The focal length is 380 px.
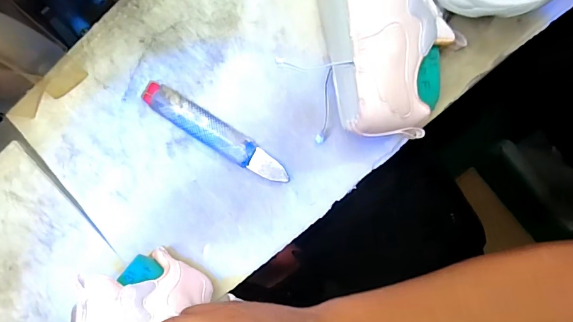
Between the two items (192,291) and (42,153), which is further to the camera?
(42,153)

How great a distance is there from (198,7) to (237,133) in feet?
0.433

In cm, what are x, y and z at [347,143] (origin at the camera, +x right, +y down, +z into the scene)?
(5.8, -1.6, 37.7)

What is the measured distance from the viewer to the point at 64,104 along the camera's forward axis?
1.279 ft

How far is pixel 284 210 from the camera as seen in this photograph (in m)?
0.384

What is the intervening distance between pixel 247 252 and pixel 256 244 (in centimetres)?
1.2

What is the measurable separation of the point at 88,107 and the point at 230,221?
189 millimetres

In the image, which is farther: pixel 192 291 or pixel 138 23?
pixel 138 23

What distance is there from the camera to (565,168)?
3.054ft

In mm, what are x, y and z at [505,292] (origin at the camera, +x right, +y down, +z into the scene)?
(141, 86, 259)

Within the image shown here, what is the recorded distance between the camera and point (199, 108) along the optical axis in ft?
1.235

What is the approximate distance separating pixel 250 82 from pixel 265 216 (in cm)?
13.5

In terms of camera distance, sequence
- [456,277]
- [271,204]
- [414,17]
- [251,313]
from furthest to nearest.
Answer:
[271,204]
[414,17]
[456,277]
[251,313]

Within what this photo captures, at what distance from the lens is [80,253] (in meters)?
0.388

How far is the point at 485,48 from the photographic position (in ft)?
1.224

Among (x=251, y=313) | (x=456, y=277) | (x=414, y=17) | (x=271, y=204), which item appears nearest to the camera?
(x=251, y=313)

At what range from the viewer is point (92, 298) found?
0.926 feet

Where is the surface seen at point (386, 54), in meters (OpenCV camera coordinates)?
(0.077, -0.083, 0.312)

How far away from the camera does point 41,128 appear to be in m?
0.392

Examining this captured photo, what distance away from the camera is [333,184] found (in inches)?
14.92

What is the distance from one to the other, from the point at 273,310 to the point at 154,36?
0.952 ft

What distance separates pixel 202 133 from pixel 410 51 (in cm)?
19.8

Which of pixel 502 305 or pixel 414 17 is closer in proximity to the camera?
pixel 502 305
